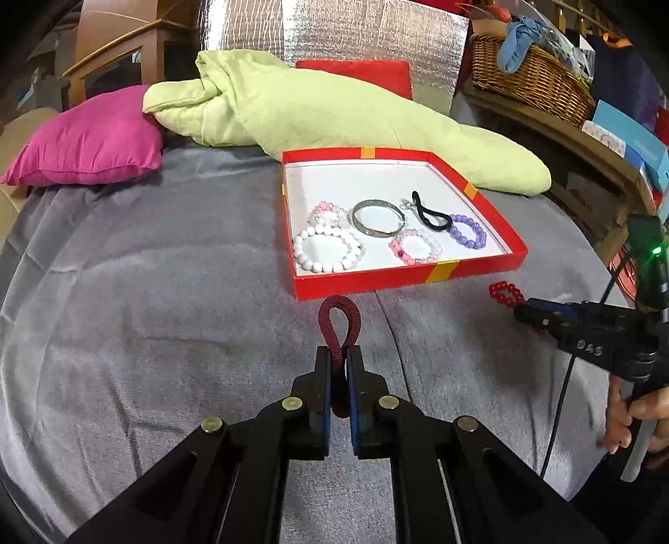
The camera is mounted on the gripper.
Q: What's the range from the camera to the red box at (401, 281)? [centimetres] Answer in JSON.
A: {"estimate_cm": 22.3}
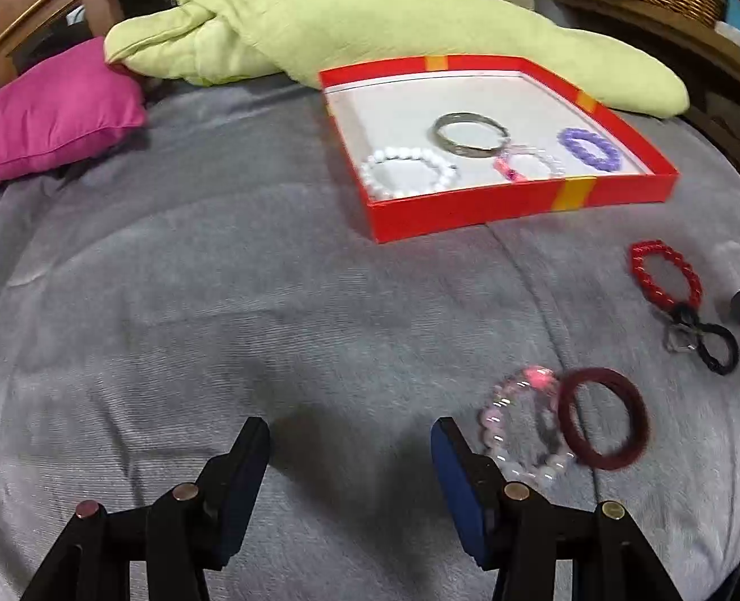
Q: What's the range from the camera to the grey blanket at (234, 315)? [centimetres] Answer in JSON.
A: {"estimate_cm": 16.4}
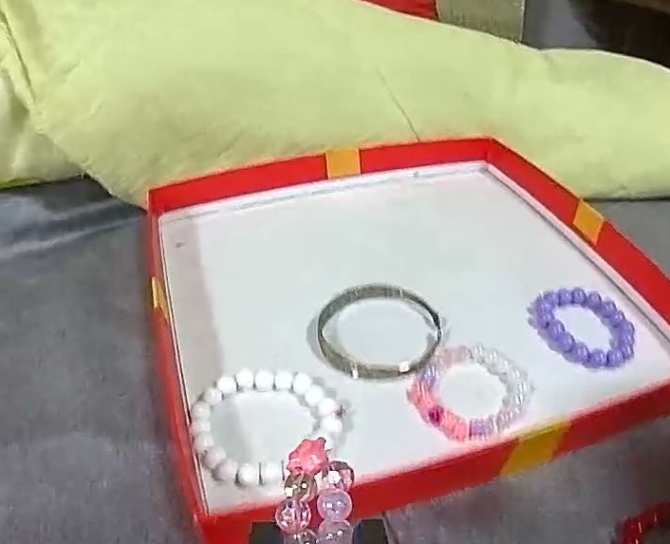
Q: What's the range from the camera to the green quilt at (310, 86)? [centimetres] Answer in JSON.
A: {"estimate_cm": 40.3}
